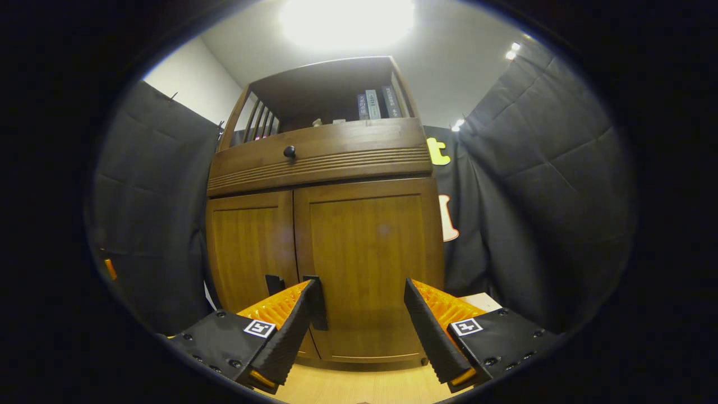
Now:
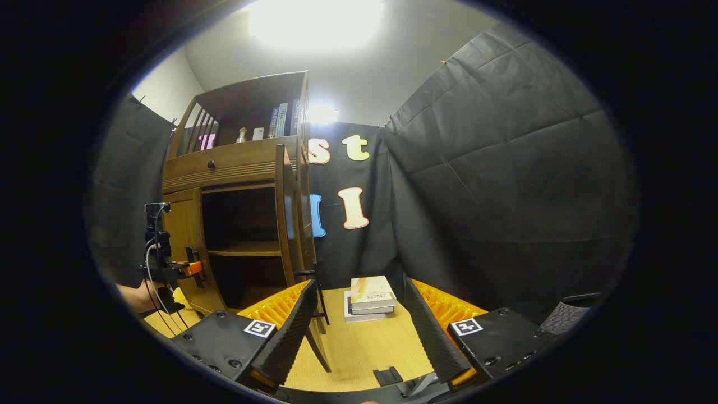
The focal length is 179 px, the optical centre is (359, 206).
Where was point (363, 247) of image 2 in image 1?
[451, 261]
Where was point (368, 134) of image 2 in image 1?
[443, 137]
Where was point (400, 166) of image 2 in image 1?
[488, 170]
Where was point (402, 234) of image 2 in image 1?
[495, 246]
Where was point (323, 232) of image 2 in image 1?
hidden
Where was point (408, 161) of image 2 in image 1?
[498, 163]
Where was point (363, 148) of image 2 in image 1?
[442, 151]
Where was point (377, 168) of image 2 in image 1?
[460, 173]
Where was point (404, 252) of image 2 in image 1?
[495, 265]
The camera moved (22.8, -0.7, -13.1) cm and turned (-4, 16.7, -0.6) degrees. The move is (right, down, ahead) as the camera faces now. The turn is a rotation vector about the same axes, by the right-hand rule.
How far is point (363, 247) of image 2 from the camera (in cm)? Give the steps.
In image 1: (451, 261)
Lens distortion: too large to triangulate
Depth by eye: about 124.8 cm
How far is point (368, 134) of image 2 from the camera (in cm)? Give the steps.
In image 1: (443, 137)
Lens distortion: too large to triangulate
Depth by eye: about 146.2 cm
